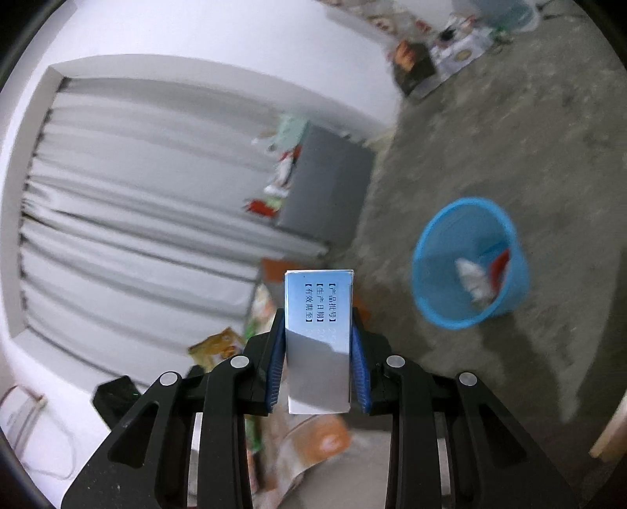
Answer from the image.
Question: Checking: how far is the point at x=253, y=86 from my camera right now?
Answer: 949 millimetres.

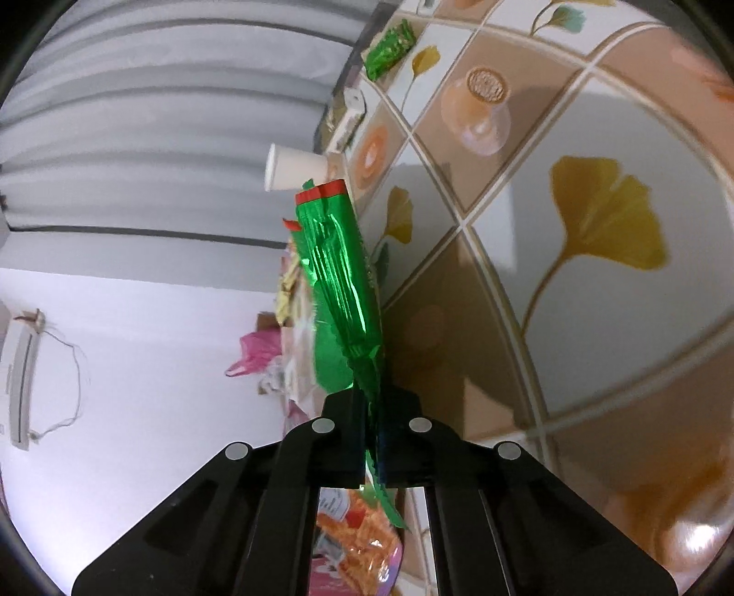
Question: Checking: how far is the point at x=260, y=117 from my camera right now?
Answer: 837 millimetres.

